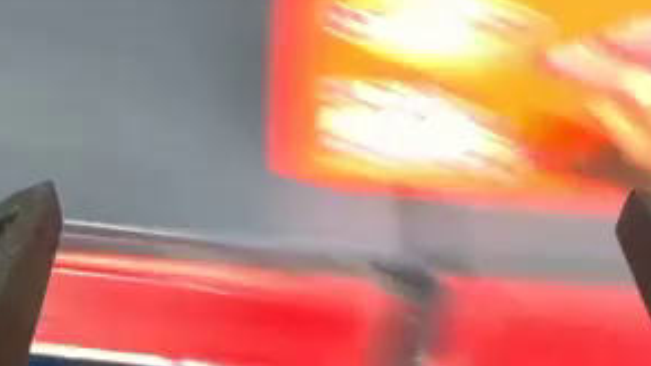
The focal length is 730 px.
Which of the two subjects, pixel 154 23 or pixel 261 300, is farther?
pixel 154 23

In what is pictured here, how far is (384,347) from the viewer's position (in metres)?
0.241

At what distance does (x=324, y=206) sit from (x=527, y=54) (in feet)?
0.262

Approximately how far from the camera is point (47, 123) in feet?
0.834

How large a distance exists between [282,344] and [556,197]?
0.353 feet

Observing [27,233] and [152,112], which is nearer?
[27,233]

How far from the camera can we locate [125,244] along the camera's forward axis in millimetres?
228

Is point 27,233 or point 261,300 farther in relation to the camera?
point 261,300

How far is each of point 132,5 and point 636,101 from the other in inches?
7.61

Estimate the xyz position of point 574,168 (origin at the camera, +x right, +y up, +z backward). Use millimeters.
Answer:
(82, 4, -246)

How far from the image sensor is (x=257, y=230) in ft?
0.770

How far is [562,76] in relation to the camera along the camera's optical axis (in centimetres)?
21.8

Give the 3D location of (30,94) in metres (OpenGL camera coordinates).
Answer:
(-0.108, 0.032, -0.262)

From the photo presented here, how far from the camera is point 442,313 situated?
9.26 inches

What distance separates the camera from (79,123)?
25.6 centimetres

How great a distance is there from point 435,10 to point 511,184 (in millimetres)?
78

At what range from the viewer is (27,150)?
24.5cm

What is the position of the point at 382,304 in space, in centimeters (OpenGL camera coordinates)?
(1.8, -3.9, -23.2)

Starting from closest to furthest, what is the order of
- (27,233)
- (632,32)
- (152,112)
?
(27,233)
(632,32)
(152,112)

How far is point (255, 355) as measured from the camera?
241 mm

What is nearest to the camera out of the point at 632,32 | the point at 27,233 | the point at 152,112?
the point at 27,233

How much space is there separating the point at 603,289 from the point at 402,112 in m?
0.086

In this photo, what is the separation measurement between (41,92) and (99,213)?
61mm
